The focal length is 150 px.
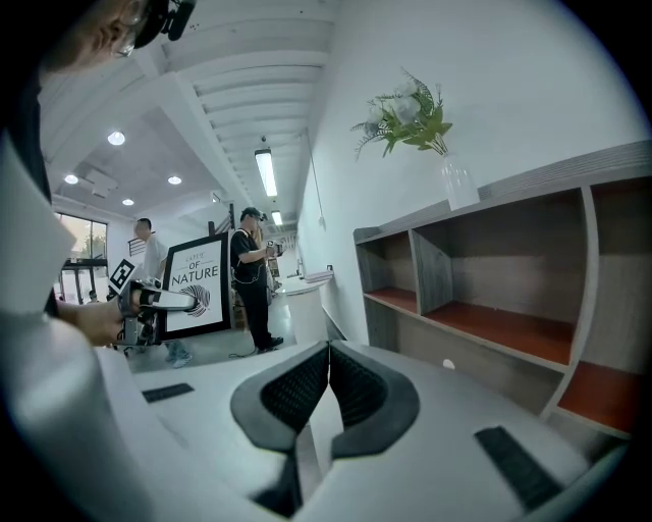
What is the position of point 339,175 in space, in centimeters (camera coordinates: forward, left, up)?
(98.8, -8.9, 60.5)

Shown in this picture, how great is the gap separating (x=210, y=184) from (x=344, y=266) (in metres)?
3.448

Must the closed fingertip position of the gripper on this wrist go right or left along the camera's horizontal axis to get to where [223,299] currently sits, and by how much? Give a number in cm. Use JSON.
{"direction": "left", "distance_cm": 16.9}

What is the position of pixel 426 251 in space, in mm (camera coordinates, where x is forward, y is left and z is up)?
(321, -230, 26)

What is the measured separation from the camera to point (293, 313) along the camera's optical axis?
1221mm

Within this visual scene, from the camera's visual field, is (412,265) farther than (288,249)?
No

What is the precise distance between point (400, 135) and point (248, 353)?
218.4 cm

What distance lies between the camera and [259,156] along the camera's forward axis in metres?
1.539

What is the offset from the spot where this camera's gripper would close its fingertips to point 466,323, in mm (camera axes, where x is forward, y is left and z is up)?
(125, -283, -68)

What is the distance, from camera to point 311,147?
1.570 meters

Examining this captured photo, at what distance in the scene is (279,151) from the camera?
1967 mm

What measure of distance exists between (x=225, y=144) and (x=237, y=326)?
2.861 metres

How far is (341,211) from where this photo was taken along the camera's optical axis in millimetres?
1078

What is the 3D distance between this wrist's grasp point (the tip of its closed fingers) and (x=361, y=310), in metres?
0.989

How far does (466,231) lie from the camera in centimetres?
28.8

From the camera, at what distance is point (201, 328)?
0.663 feet

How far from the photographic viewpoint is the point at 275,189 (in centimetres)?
243.9

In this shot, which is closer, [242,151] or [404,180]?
[404,180]

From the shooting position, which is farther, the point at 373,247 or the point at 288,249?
the point at 288,249

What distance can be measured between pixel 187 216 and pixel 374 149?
452.5 cm

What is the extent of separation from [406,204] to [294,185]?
312.6 centimetres

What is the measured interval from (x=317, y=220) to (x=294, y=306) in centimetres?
107.9

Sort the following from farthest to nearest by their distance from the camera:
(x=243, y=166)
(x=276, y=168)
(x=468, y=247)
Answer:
(x=276, y=168) → (x=243, y=166) → (x=468, y=247)

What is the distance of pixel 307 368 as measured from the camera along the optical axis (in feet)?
0.255

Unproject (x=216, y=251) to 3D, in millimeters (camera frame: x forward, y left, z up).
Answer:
(272, 223, 23)

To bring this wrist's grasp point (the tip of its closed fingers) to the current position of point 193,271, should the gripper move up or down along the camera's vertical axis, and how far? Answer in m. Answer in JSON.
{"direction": "up", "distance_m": 0.035}

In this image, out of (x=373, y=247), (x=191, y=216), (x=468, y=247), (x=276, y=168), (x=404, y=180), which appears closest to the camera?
(x=468, y=247)
